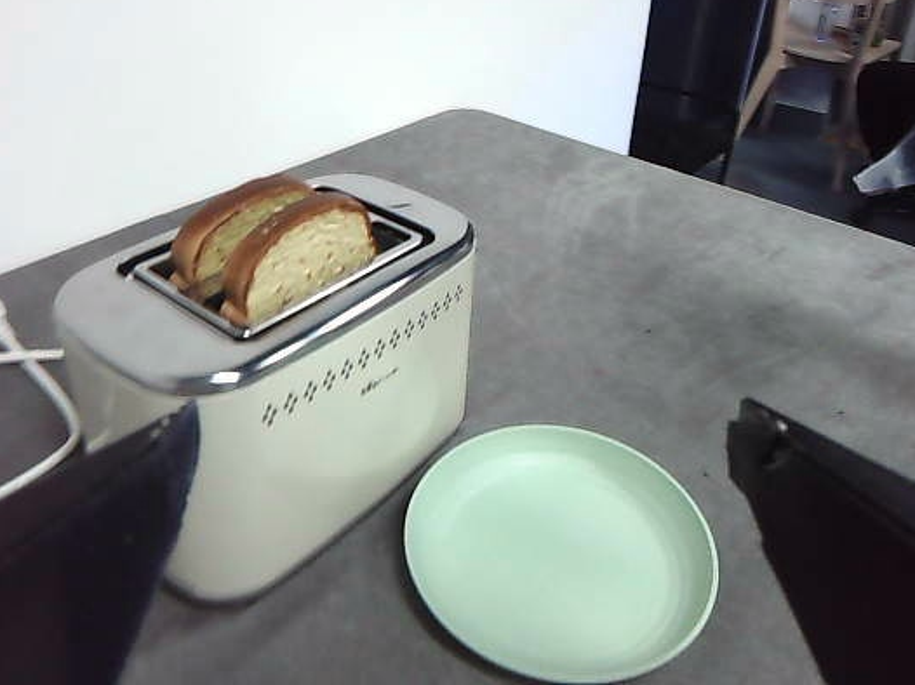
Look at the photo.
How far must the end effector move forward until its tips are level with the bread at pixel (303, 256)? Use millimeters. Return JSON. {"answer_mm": 301}
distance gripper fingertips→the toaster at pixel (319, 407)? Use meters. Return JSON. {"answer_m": 0.33}
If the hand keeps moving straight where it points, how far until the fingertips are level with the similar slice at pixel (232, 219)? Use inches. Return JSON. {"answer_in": 13}
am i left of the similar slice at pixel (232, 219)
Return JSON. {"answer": false}
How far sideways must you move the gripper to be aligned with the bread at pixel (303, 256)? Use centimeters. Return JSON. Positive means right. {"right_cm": -9}
